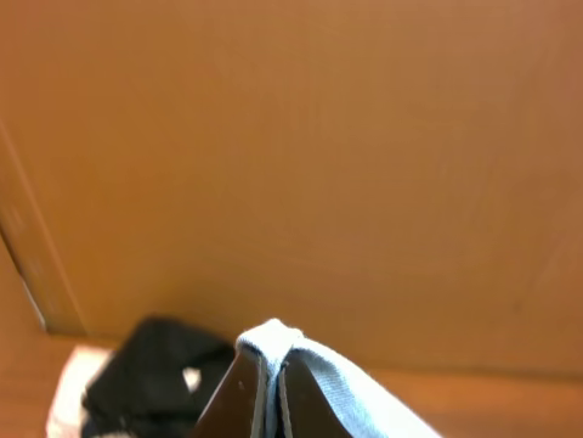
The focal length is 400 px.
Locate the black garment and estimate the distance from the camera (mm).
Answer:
[151, 377], 561 mm

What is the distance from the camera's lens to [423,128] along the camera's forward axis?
0.484 metres

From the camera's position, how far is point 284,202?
0.571 metres

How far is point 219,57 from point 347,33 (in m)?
0.148

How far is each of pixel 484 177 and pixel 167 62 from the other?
423 millimetres

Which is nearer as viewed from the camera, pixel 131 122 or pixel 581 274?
pixel 131 122

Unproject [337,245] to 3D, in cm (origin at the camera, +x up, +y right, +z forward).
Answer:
(-4.0, 6.9, 61.4)

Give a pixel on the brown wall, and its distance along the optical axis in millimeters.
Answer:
[309, 158], 523 millimeters

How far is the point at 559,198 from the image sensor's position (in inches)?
21.06

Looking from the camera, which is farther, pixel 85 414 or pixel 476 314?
pixel 476 314

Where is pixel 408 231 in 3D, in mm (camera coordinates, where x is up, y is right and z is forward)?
(-19, 172, 588)

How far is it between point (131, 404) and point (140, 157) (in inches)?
13.61

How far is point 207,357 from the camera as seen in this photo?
618 mm

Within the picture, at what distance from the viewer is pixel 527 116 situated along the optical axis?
1.527 ft

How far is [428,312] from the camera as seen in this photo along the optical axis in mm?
696

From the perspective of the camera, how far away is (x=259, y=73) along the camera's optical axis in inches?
18.22

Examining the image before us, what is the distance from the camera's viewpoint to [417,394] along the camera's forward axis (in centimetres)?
72.8

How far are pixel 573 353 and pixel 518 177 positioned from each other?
1.449ft

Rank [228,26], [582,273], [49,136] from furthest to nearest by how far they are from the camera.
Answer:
[582,273] → [49,136] → [228,26]
